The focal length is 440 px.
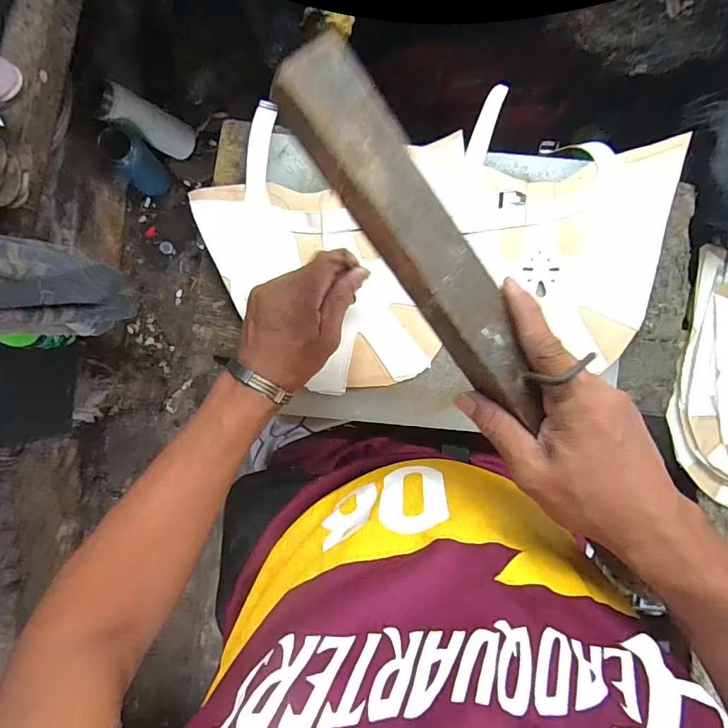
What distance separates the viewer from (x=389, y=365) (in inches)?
17.51

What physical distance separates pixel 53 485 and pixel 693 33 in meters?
1.209

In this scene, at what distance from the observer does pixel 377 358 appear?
1.457 ft

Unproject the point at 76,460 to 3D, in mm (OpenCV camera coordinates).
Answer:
(-627, 210, 965)

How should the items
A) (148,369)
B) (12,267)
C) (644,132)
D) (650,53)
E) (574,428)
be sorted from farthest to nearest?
1. (148,369)
2. (644,132)
3. (650,53)
4. (12,267)
5. (574,428)

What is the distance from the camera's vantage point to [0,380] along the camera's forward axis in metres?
0.702

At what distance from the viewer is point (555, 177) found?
0.436 meters

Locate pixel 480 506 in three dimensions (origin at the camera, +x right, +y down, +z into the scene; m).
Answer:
(0.092, 0.112, 0.350)

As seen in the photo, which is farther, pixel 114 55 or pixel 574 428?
pixel 114 55

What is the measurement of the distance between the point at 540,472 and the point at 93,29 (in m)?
0.984

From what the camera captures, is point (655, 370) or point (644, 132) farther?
point (644, 132)

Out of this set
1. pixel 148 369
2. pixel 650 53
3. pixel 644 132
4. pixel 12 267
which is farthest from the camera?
pixel 148 369

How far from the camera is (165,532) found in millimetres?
336

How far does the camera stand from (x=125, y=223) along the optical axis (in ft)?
3.211

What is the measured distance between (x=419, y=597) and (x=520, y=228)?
0.344m

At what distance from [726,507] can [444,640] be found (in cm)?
51.2

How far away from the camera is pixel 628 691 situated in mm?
235

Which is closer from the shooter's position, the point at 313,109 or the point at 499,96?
the point at 313,109

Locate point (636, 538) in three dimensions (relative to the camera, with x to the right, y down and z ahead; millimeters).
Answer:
(163, 104, 264)

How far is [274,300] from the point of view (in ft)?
1.196

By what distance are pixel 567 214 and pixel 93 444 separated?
3.419 ft

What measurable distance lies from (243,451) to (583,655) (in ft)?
0.892

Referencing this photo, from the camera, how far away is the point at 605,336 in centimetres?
43.8
